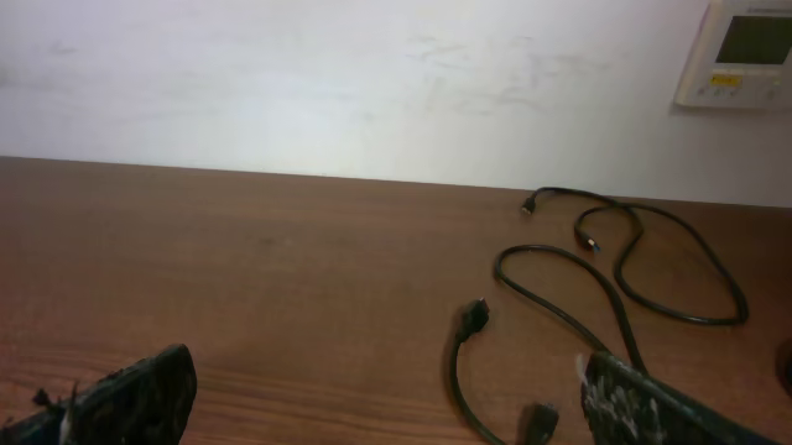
Right now, the small plug at (477, 310) is 28.3 cm from the gripper tips.
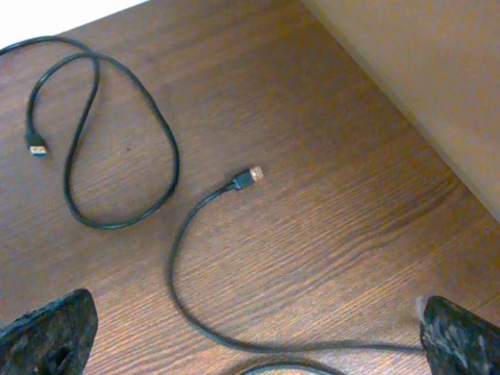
Right now, the small plug at (36, 145) is 35.7 cm from the gripper tips.
